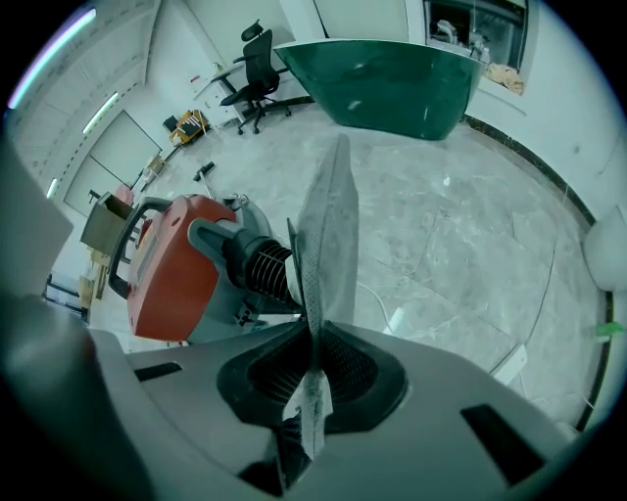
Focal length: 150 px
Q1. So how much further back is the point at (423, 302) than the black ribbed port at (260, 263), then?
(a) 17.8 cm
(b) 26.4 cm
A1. b

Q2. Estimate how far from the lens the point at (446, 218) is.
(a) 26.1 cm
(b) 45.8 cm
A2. b

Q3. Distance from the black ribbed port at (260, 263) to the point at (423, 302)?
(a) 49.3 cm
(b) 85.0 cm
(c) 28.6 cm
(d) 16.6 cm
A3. a

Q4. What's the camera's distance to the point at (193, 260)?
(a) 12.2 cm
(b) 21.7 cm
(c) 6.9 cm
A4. a

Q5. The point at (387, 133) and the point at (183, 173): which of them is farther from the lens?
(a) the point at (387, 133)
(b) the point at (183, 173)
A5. b

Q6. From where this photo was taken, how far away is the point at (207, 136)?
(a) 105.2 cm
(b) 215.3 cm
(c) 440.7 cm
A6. b

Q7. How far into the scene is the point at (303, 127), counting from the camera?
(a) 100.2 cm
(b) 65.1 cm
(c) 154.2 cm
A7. a

